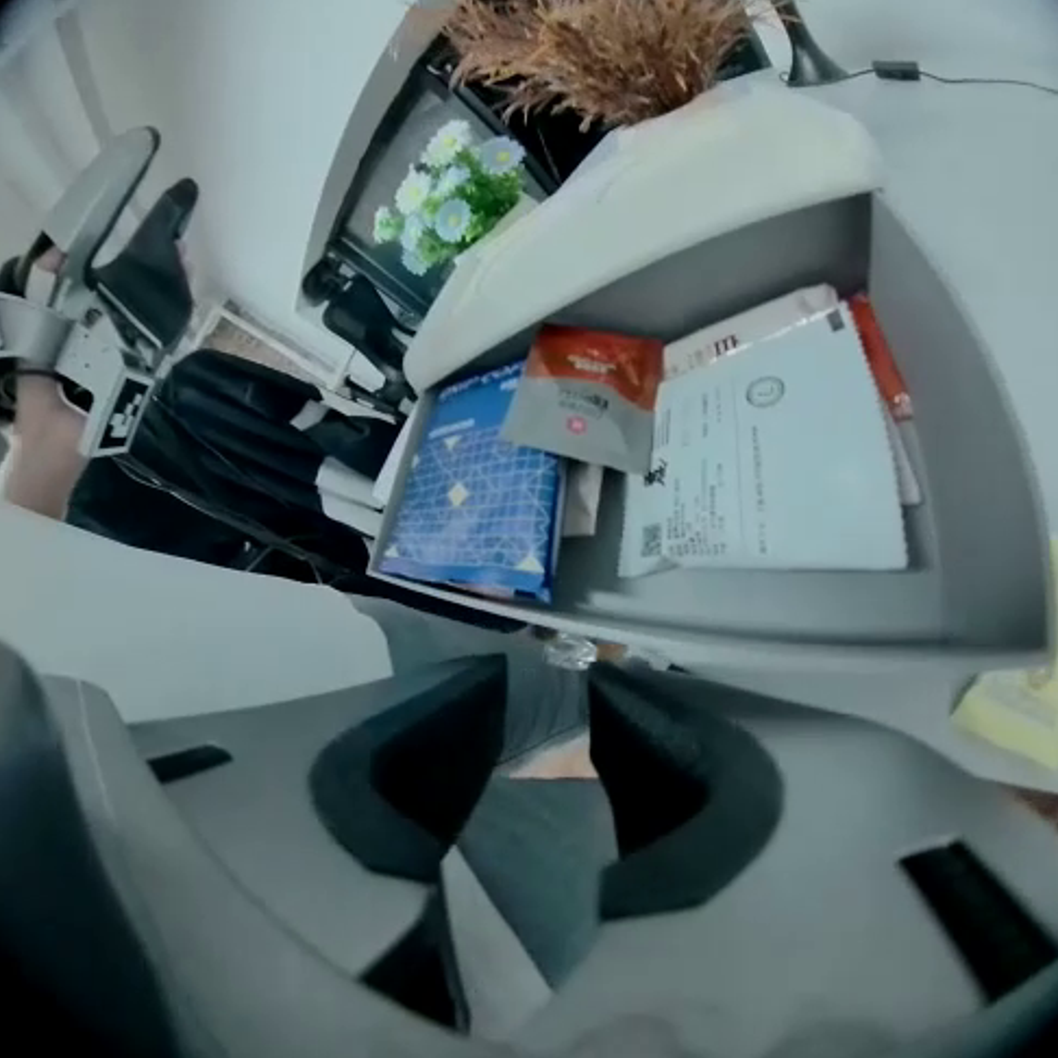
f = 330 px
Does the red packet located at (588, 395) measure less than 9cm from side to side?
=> Yes
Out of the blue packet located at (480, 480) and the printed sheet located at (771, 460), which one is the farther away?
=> The blue packet
